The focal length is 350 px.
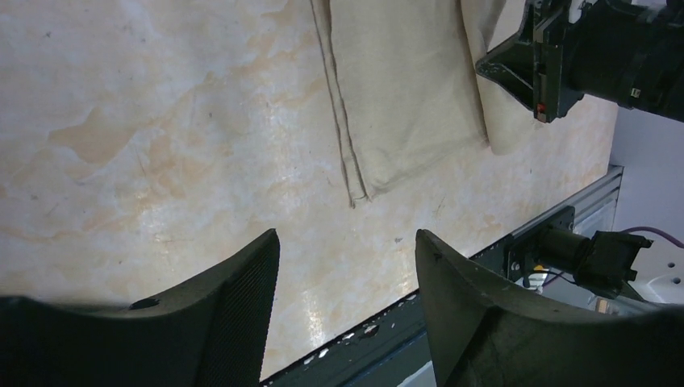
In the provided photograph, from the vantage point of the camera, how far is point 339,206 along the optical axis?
1.064 ft

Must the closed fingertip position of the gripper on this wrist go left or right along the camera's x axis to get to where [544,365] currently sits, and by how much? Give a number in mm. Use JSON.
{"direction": "right", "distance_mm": 31}

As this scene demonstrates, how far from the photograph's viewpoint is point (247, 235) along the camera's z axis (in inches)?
10.96

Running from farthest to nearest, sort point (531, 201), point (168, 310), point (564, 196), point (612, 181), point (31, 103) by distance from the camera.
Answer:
point (612, 181), point (564, 196), point (531, 201), point (31, 103), point (168, 310)

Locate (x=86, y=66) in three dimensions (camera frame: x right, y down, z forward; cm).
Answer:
(-14.9, -7.2, 19.6)

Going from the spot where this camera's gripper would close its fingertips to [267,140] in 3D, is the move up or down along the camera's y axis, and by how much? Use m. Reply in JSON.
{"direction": "up", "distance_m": 0.060}

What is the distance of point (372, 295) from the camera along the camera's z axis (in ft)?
1.25

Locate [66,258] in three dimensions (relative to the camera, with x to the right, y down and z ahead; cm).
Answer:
(-17.4, 4.0, 21.3)

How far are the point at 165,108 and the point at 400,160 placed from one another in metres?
0.21

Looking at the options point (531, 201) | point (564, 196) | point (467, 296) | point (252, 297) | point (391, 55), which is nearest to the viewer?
point (467, 296)

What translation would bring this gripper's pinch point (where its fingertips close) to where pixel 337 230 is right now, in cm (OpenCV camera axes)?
(-1.0, 1.5, 18.1)

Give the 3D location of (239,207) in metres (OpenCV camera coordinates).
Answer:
(-0.083, 0.011, 0.269)

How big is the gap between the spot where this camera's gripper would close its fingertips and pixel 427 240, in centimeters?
3.5

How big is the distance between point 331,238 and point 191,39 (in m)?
0.20

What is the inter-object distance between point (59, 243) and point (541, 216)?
0.61 meters

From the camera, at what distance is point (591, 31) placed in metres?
0.22

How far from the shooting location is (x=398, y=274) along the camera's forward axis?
39.7 centimetres

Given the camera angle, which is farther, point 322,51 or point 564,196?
point 564,196

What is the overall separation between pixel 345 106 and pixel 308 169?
0.06 meters

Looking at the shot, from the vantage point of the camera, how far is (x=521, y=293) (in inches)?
3.24

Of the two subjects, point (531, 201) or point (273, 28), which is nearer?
point (273, 28)

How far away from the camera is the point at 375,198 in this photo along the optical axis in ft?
1.14

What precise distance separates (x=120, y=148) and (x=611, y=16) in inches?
12.37

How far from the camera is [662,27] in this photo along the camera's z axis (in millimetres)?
195

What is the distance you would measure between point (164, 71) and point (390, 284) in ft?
0.98

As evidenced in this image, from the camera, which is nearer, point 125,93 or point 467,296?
point 467,296

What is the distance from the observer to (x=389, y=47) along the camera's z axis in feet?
1.02
